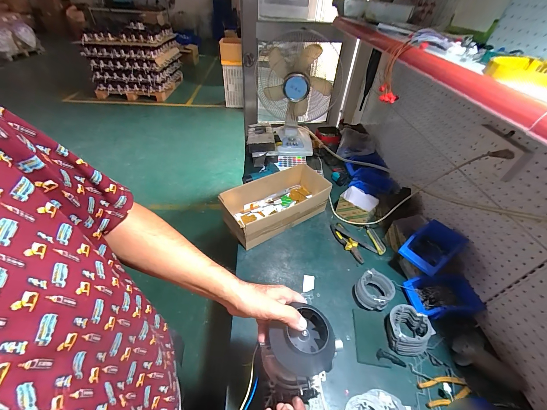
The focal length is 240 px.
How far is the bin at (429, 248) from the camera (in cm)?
76.2
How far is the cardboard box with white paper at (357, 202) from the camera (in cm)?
104.3
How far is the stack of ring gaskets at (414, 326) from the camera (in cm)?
66.9
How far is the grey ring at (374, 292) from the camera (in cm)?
75.9
